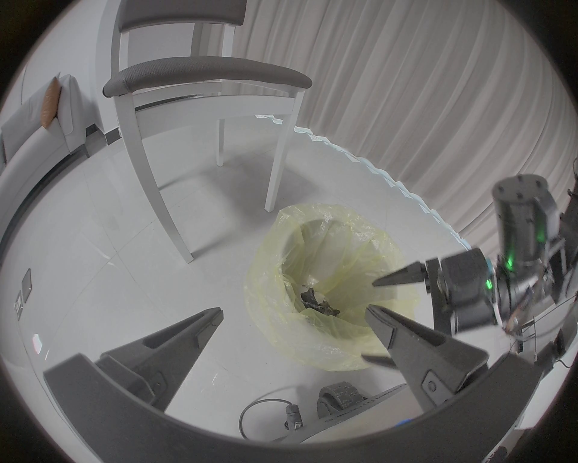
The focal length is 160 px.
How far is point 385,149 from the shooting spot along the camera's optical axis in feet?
3.316

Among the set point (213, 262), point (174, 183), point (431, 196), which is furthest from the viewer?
point (431, 196)

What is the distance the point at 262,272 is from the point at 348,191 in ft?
2.551

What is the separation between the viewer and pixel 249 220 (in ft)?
1.789

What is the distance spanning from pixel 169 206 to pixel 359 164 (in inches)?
50.43

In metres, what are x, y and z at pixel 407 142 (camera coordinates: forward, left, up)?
(0.889, -0.877, 0.676)

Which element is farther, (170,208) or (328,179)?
(328,179)

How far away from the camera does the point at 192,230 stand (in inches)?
18.31

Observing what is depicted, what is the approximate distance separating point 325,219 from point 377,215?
638 mm

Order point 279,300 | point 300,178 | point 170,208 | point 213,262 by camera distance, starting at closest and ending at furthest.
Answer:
point 279,300 < point 213,262 < point 170,208 < point 300,178

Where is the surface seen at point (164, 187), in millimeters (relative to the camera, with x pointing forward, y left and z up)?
(532, 527, 192)

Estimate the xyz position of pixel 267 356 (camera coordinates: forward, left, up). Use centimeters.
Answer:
(32.0, 5.5, -30.5)

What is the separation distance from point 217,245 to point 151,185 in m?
0.287

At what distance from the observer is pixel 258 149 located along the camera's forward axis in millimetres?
863

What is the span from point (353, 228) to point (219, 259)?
37.5 centimetres

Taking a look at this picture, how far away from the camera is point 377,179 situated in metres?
1.076

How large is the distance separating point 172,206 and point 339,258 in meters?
0.594

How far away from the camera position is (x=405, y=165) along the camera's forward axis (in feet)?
3.229

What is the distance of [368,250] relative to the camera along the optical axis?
29.9 cm

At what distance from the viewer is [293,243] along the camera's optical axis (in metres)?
0.252

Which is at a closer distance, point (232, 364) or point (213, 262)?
point (232, 364)

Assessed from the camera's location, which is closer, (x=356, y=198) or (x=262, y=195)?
(x=262, y=195)

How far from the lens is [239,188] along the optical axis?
0.629 metres
